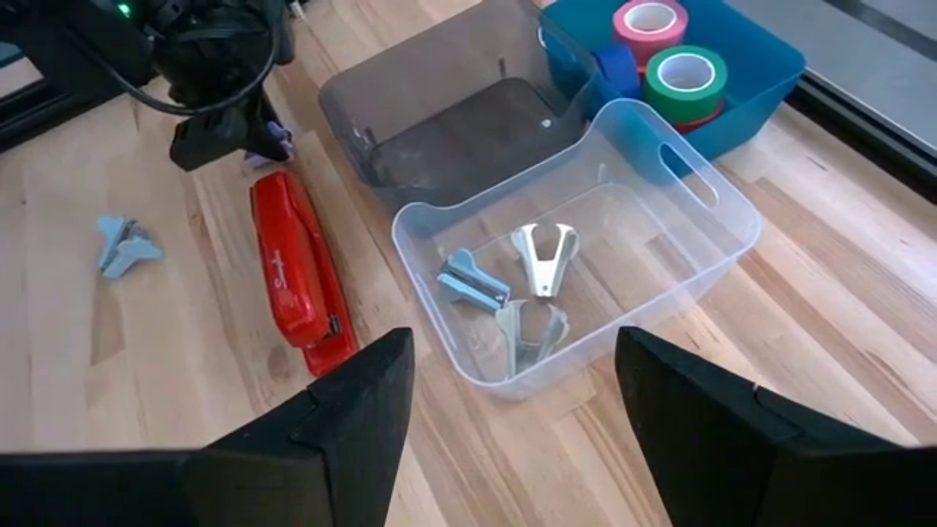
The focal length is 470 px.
Figure out the distance from the fingertips to the metal staple remover near 545,270.

Approximately 9.5 inches

Say the move that gets the fingers lined up with the blue bin near 766,63.

8.3 inches to the right / 2.9 inches up

Looking at this photo, what's the depth of the blue bin near 766,63?

Approximately 14.1 inches

